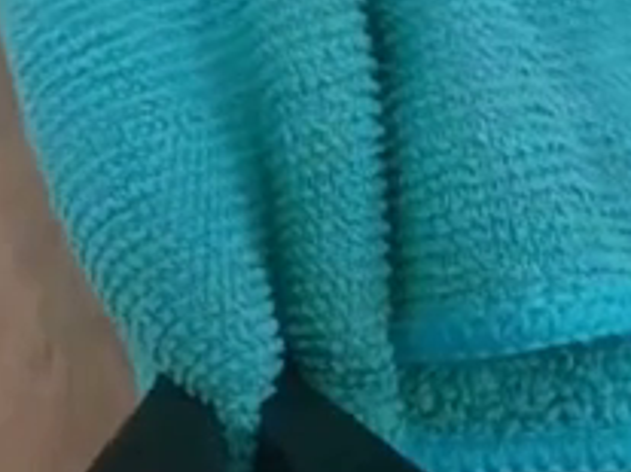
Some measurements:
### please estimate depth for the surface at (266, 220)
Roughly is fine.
Around 112 mm.

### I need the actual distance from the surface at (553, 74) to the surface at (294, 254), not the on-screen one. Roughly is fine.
It comes to 37 mm.

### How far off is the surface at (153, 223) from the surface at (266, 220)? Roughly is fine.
About 13 mm, straight-line.

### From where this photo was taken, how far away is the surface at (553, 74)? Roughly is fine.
About 122 mm from the camera.

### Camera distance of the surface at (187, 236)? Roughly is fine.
Close to 106 mm.

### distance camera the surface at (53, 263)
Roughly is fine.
Roughly 112 mm.

